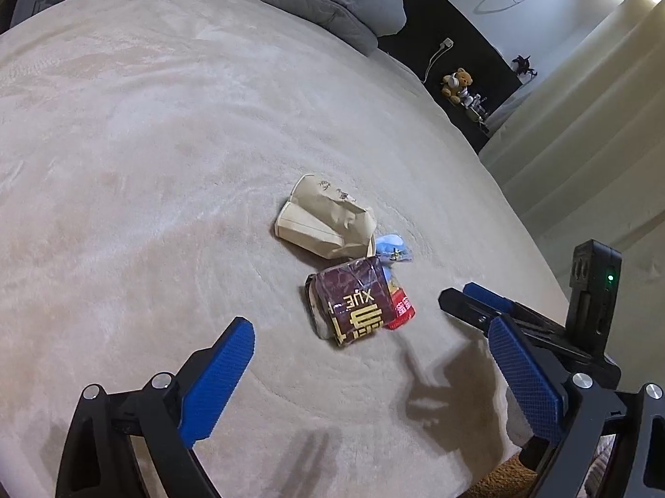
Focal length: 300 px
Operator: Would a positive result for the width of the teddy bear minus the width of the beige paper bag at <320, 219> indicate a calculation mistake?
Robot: No
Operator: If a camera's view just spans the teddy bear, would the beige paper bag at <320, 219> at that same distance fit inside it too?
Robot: Yes
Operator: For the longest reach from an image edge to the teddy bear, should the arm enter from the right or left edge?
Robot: Left
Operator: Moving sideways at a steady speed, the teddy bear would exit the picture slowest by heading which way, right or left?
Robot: Left
